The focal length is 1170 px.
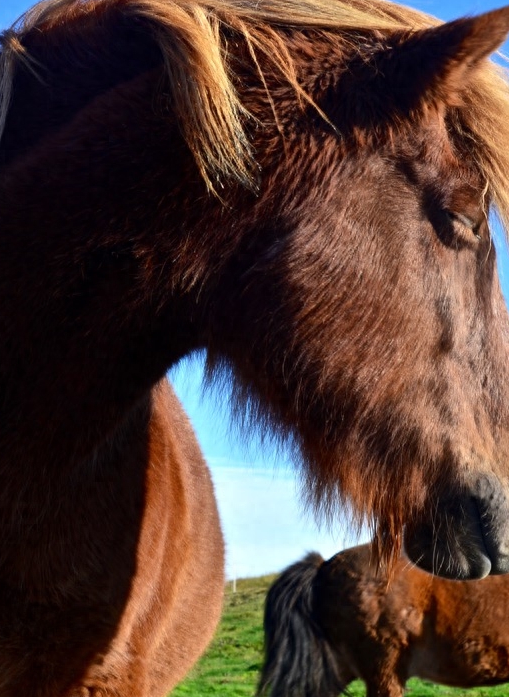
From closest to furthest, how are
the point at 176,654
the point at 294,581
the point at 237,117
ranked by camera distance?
the point at 237,117
the point at 176,654
the point at 294,581

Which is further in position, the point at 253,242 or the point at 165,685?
the point at 165,685

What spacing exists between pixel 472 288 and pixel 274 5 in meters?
0.71

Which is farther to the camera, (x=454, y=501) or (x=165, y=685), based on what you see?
(x=165, y=685)

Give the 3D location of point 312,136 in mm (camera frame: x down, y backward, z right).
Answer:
(-407, -2268, 111)

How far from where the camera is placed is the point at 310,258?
7.22 feet

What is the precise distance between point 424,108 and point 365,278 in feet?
1.18

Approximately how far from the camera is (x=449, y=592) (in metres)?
9.16

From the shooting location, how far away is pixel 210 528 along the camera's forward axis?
3894 mm

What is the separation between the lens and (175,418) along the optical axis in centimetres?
357

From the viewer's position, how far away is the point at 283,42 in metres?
2.34

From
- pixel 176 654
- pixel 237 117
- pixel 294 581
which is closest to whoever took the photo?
pixel 237 117

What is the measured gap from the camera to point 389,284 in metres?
2.24

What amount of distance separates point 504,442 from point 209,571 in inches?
70.6

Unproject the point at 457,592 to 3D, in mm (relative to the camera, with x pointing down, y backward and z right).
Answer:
(1935, -9216, 1610)

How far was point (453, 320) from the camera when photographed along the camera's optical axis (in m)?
2.30

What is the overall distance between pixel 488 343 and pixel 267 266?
1.60ft

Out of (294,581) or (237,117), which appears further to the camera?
(294,581)

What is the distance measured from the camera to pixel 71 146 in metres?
2.32

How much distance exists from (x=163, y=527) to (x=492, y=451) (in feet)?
2.74

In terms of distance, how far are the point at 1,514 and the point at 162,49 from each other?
97 cm

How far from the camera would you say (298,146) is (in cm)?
226

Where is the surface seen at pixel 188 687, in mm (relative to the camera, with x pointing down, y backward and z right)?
(4012, -13686, -781)
